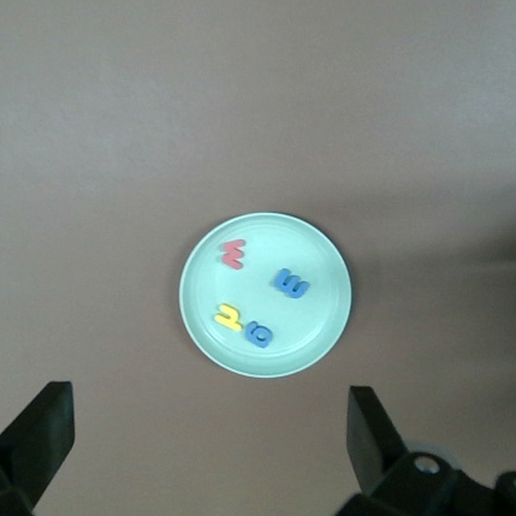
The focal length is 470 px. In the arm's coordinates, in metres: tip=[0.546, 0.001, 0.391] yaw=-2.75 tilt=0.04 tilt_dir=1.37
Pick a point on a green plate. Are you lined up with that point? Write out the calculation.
Green plate: pixel (316, 264)
Spot straight below the gripper: (241, 244)
Offset right in the image ≈ 0.089 m
Offset up in the image ≈ -0.025 m
Image right, in the arm's axes = (cos(yaw), sin(yaw)) = (cos(-2.75), sin(-2.75)) = (-0.924, -0.382)
Image up, in the arm's axes = (-sin(yaw), cos(yaw)) = (0.382, -0.924)
Move = offset right × image right + offset up × image up = 0.089 × (-0.924, -0.382) + (-0.025) × (0.382, -0.924) = (-0.092, -0.011) m
New position = tip + move = (0.546, 0.001) + (-0.092, -0.011) = (0.454, -0.010) m
Length of the move = √((-0.092)² + (-0.011)²) = 0.093 m
Lined up (within 0.02 m)? 0.093 ≥ 0.02, so no
